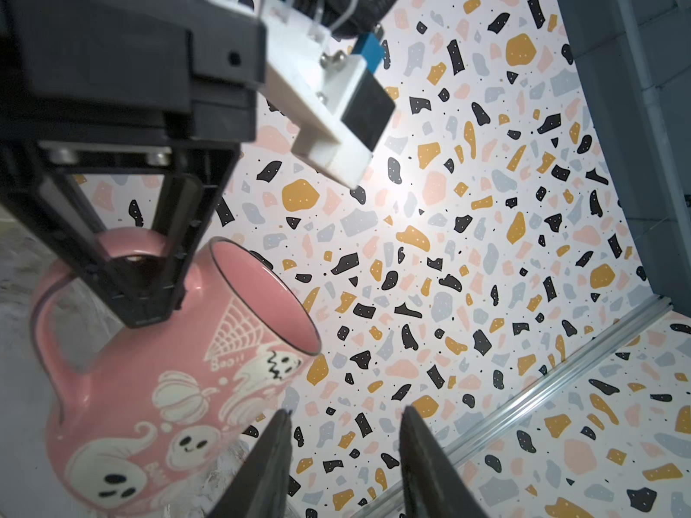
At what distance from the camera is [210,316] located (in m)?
0.129

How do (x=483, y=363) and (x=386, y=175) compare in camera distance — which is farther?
(x=483, y=363)

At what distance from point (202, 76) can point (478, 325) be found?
68.3 centimetres

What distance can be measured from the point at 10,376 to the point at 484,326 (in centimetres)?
72.7

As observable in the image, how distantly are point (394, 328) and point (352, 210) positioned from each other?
24.7 cm

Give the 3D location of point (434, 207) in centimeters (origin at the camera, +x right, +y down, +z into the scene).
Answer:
(17.9, -9.6, 58.4)

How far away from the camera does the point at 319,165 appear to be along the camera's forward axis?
13.8cm

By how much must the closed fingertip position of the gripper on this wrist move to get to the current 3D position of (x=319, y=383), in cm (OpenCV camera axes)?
(-5.2, 18.8, 50.3)

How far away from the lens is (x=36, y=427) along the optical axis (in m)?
0.276

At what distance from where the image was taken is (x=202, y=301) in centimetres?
13.1

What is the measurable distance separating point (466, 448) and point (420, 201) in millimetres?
526

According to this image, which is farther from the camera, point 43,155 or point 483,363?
point 483,363

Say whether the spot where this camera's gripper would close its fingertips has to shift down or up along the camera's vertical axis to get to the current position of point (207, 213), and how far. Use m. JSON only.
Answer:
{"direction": "up", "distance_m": 0.065}

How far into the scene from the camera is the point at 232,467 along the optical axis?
0.493m

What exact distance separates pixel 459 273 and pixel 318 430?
0.427m

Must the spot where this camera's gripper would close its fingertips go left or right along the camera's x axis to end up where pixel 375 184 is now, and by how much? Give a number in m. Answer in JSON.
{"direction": "right", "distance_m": 0.058}

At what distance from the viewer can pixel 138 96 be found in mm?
64

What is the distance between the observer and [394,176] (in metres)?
0.559

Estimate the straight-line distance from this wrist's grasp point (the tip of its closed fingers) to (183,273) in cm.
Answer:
8.4

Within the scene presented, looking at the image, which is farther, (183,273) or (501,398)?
(501,398)

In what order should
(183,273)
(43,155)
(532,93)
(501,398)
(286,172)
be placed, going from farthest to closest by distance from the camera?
(501,398)
(532,93)
(286,172)
(183,273)
(43,155)

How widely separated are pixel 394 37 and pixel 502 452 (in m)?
0.811

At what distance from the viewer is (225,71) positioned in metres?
0.070

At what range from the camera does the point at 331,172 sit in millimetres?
140

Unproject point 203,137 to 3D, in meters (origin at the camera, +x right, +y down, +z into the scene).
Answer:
(-0.038, -0.031, 0.079)

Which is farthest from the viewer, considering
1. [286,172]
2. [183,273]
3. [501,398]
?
[501,398]

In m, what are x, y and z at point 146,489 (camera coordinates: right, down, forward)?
(-0.095, 0.103, 0.140)
